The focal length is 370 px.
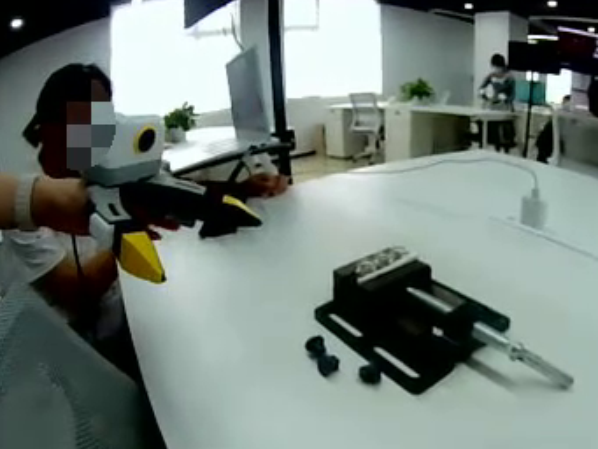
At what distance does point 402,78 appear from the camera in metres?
5.131

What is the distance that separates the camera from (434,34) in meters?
5.096

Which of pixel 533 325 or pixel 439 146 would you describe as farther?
pixel 439 146

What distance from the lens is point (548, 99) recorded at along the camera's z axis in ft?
11.450

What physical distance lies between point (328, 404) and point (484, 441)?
0.119 m

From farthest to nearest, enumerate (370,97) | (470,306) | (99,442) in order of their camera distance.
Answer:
(370,97) → (470,306) → (99,442)

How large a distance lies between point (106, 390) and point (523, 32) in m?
5.735

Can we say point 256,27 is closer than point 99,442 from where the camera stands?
No

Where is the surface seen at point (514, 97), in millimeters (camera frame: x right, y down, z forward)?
(2294, -1577, 3552)

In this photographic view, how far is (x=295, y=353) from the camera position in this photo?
321 millimetres

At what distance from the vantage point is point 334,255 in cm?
50.2

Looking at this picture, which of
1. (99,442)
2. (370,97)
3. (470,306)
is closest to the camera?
(99,442)

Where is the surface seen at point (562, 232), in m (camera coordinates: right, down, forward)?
(0.416, -0.005, 0.491)

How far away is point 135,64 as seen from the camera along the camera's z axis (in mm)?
3722

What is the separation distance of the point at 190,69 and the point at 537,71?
3600mm

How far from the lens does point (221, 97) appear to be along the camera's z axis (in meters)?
4.229

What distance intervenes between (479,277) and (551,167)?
828mm

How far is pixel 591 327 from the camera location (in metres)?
0.273

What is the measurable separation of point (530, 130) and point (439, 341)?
399.8 cm

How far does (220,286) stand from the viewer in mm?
464

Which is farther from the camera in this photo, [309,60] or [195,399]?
[309,60]

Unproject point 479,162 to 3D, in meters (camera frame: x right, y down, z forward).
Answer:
(0.521, -0.205, 1.007)

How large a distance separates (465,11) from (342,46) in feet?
7.037
